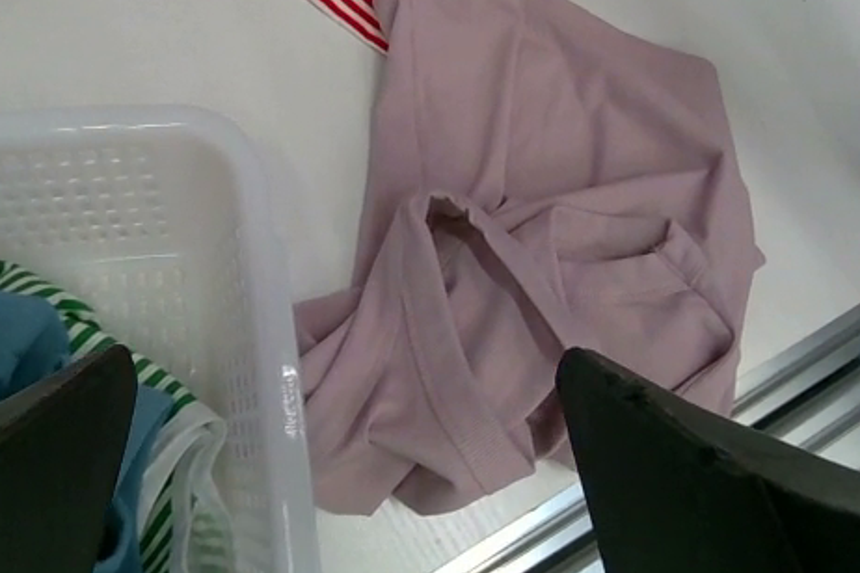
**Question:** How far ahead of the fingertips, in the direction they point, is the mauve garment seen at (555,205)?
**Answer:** 20.4 cm

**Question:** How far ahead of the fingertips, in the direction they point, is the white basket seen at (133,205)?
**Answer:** 17.5 cm

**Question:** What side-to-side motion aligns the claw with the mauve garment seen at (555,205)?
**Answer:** Right 10.6 cm

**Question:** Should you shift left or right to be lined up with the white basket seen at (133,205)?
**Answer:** Left

